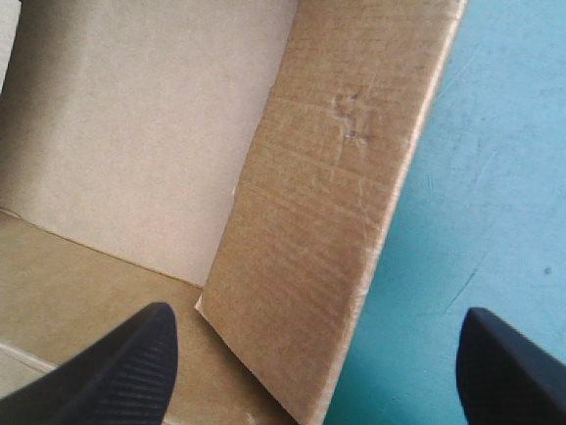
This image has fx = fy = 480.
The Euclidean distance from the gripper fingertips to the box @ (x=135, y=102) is 21.5 centimetres.
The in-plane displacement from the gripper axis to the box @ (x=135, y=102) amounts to 10.5 centimetres to the left and 3.3 centimetres up.
